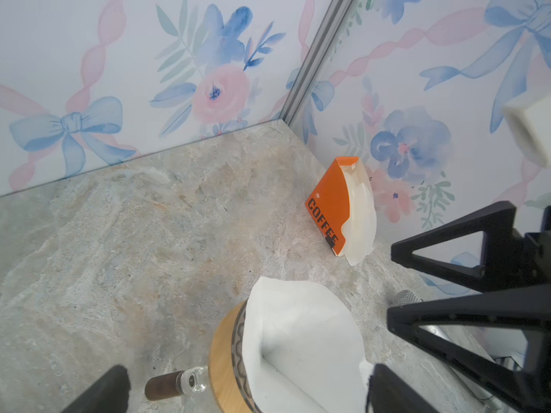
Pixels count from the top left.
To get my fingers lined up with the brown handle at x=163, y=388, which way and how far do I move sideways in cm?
8.6 left
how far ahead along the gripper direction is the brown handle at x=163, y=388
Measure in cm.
10.5
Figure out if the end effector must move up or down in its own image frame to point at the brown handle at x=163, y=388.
down
